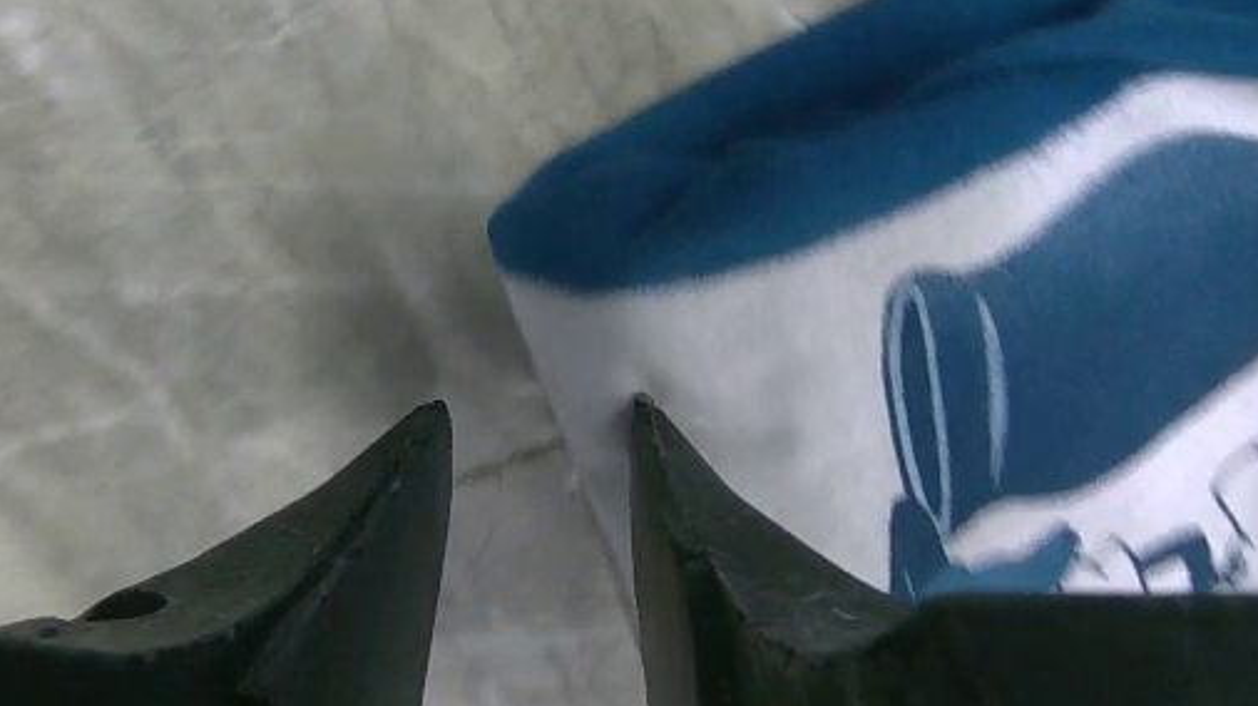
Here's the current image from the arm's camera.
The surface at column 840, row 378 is three centimetres above the tabletop.
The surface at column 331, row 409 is zero centimetres above the tabletop.
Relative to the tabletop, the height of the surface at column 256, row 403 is zero centimetres.
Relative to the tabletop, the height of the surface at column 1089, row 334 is three centimetres.
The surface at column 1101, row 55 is three centimetres above the tabletop.
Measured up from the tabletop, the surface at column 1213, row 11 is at three centimetres.
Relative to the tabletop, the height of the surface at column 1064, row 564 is three centimetres.
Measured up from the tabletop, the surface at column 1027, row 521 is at three centimetres.
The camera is thirteen centimetres above the tabletop.
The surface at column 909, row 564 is three centimetres above the tabletop.
